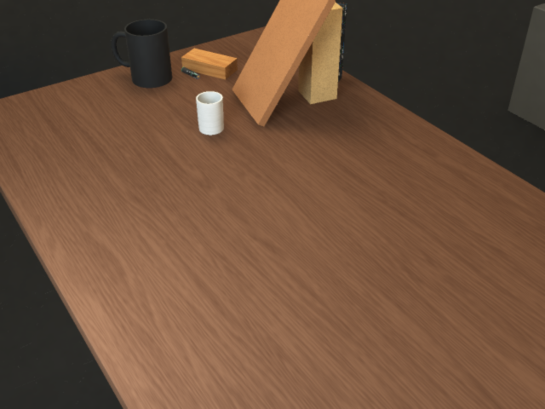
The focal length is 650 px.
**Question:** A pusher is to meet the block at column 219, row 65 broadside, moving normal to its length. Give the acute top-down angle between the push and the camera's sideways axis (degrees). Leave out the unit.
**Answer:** 62

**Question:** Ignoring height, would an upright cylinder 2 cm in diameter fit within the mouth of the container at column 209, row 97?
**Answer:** yep

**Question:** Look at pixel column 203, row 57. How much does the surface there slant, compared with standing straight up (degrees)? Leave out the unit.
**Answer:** 89

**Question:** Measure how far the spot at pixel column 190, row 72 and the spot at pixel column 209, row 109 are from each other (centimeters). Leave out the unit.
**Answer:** 22

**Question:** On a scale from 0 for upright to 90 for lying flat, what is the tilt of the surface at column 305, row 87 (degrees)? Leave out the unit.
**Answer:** 0

